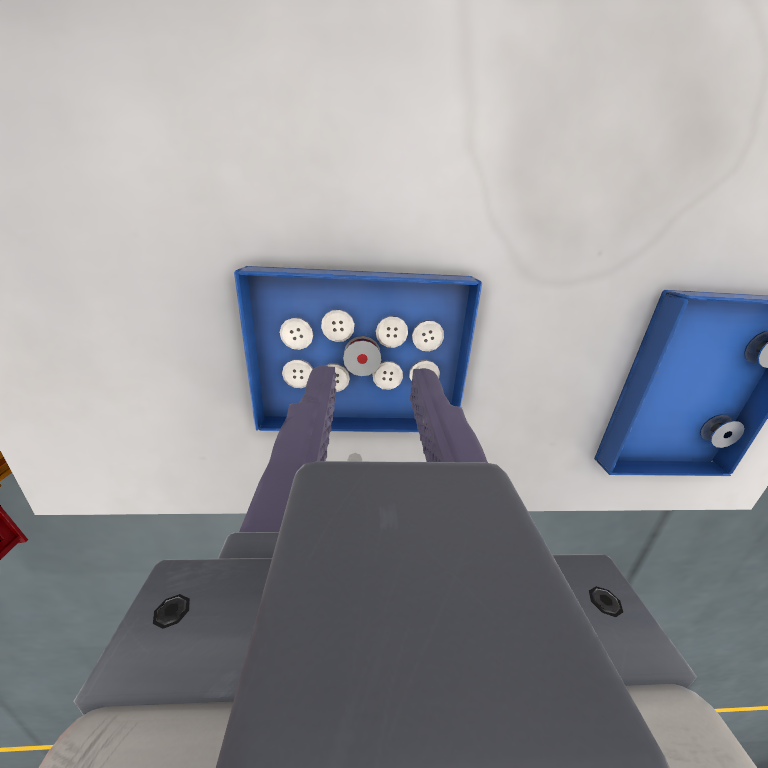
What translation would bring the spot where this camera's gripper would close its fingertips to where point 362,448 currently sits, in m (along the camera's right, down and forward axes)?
(-0.009, 0.044, 0.062)

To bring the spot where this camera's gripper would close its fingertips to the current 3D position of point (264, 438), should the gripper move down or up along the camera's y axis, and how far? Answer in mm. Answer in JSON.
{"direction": "down", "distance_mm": 36}

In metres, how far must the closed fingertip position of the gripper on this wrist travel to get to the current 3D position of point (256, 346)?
0.074

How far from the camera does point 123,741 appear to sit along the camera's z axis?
37 mm

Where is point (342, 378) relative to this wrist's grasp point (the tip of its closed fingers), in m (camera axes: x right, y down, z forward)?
(-0.019, -0.003, 0.032)

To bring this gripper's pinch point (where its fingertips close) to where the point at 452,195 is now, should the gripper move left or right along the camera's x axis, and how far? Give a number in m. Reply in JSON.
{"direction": "right", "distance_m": 0.039}

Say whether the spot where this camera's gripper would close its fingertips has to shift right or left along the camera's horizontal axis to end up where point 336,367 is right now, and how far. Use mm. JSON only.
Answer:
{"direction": "left", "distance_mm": 22}

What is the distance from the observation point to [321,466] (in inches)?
1.91

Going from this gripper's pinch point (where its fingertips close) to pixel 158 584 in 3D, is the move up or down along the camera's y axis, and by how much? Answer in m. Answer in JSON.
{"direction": "down", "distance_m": 0.032}

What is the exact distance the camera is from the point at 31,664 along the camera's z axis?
5.204 ft

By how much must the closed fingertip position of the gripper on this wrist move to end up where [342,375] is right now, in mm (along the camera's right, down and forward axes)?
(-19, -4, 32)

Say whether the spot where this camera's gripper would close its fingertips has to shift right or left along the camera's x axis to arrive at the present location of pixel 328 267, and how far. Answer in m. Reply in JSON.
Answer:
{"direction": "left", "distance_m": 0.024}

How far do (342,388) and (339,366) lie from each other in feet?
0.046

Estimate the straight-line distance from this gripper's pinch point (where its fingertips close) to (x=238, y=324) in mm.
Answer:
85

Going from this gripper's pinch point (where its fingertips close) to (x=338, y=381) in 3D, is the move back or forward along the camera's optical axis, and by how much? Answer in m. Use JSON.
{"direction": "forward", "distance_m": 0.033}

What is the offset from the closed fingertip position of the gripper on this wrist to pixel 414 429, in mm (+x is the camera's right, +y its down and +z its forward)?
(23, 28, 38)

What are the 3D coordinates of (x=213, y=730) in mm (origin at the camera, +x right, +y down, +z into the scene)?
(-19, 39, 39)

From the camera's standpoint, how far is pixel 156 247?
17.0 centimetres

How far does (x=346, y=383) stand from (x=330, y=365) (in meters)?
0.014
